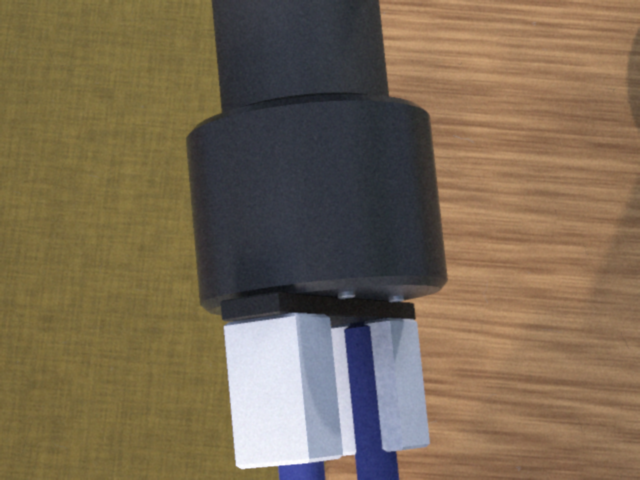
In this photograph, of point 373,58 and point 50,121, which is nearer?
point 373,58

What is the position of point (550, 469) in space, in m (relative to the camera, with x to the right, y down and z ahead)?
(0.112, 0.112, 0.706)

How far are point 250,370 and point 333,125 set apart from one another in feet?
0.242

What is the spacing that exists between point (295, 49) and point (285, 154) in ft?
0.117

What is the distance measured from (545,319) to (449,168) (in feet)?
0.303

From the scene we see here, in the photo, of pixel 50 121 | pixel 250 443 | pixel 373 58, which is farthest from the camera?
pixel 50 121

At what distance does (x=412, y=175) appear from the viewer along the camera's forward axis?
16.79 inches

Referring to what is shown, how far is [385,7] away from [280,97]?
1.179 feet

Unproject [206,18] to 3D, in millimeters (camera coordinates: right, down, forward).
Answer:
(-126, -246, 1610)

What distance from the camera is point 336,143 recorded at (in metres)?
0.415

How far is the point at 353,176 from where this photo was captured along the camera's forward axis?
415 millimetres

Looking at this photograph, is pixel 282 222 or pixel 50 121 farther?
pixel 50 121

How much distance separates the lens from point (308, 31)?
0.431 meters

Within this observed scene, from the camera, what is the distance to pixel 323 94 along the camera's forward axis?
1.408 feet

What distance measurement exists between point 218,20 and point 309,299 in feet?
0.310

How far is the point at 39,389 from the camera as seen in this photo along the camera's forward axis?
1489 mm

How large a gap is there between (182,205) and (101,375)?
0.200m

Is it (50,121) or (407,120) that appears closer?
(407,120)

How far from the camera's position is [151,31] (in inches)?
63.17

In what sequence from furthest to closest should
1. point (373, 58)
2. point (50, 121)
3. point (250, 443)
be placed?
point (50, 121) > point (373, 58) > point (250, 443)

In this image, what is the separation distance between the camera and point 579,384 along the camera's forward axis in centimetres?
71.9

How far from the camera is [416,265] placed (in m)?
0.421

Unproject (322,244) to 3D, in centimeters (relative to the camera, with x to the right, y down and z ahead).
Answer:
(0.1, 0.1, 41.0)
